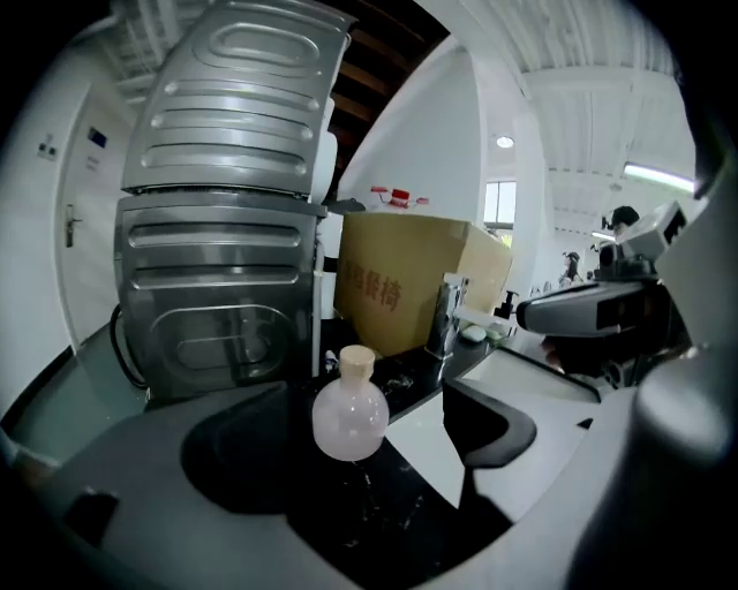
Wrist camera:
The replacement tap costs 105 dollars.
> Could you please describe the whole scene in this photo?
A round, pale bottle with a light brown stopper stands on a dark marbled counter near a chrome tap. Behind it are a brown cardboard box with red Chinese characters and two stacked grey metal appliances. The room has white walls, a door on the left and a bright ceiling light on the right.
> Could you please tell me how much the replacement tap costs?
The replacement tap costs 105 dollars.
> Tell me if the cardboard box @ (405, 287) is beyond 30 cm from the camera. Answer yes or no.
yes
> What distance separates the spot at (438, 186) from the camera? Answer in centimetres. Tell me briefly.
It's roughly 93.0 cm from the lens.
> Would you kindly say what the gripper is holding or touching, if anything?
Nothing, as far as can be seen
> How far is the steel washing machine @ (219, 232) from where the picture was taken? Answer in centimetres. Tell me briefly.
29.2 cm.
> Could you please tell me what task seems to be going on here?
The gripper seems to be reaching to pick up or having just put down a round, pale bottle on the counter.
